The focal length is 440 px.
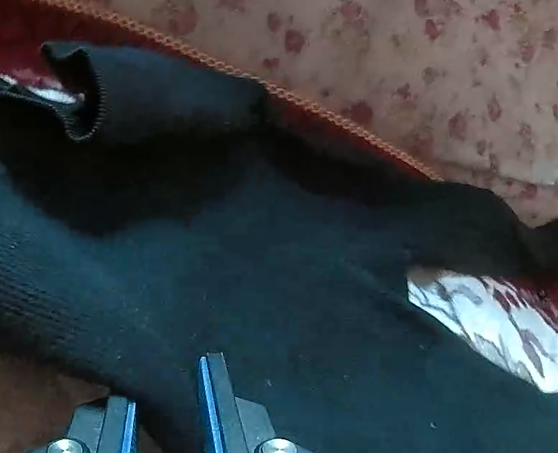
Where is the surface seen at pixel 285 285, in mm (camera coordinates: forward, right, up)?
(210, 4, -28)

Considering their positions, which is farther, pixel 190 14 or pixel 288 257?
pixel 190 14

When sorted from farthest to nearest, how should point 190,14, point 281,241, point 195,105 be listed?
1. point 190,14
2. point 281,241
3. point 195,105

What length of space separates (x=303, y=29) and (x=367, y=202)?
0.171 meters

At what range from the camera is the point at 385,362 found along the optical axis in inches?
8.14

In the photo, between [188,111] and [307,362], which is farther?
[188,111]

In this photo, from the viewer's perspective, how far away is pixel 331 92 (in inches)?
15.61

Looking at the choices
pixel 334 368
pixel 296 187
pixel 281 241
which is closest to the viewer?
pixel 334 368

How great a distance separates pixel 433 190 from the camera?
375mm

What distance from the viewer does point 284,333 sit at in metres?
0.188

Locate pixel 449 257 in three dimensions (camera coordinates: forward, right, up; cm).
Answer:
(34.2, 14.0, -2.2)

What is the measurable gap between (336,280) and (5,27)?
0.321m

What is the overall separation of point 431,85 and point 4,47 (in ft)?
1.295

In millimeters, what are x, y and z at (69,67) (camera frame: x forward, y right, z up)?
(166, -86, 70)

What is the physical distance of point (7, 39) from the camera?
0.289m

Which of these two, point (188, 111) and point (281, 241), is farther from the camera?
point (281, 241)

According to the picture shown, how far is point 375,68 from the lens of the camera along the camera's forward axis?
0.400 meters

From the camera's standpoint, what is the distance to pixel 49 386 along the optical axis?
5.30 inches

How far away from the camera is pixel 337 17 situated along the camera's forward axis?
0.376 meters

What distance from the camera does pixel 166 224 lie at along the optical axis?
198mm

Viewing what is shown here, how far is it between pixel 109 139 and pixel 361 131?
29.9cm

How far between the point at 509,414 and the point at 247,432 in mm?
212

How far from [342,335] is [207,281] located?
6.9 centimetres
